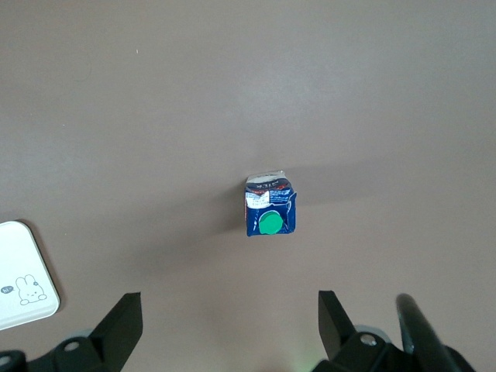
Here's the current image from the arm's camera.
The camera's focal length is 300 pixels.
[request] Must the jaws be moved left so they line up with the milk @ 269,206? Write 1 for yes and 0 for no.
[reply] 0
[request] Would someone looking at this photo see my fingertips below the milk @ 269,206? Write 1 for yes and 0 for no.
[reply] 1
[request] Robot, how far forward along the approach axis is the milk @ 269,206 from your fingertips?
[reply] 0.248m
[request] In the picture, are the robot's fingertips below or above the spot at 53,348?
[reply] above
